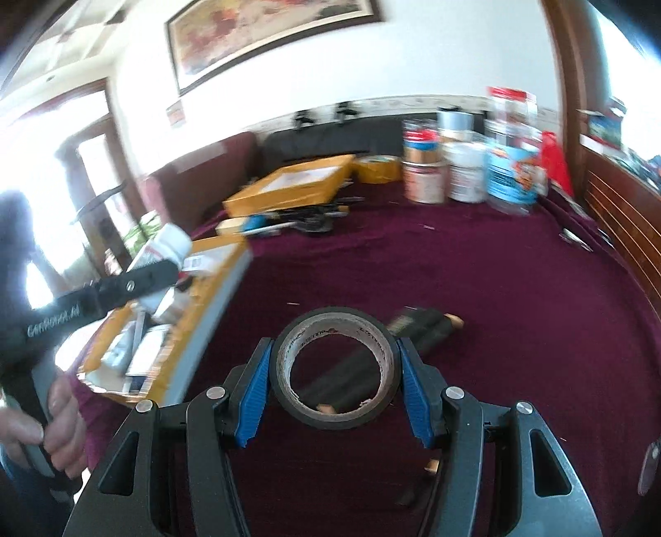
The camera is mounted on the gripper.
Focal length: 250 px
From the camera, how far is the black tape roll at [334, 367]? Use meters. I'd estimate 0.211 m.
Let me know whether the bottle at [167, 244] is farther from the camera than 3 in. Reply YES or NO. YES
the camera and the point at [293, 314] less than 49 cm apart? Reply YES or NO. YES
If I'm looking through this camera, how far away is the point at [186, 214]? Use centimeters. I'd estimate 127.4 cm.
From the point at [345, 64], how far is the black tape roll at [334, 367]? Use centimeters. roughly 181.2 cm
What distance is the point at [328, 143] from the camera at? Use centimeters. Close to 142.3 cm.
